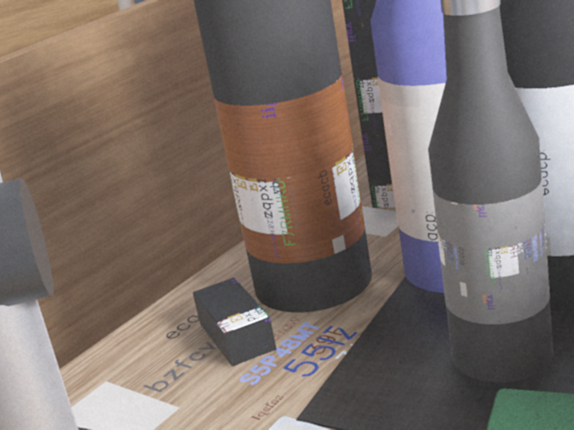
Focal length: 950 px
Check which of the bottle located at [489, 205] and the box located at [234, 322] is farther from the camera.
The box
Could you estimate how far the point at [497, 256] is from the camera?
~0.520 meters
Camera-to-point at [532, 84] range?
~0.554 meters
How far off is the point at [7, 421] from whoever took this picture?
~0.459 meters
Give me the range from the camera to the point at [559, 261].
~0.598 meters
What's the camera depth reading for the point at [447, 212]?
~0.523 meters
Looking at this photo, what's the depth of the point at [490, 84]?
~0.494 meters
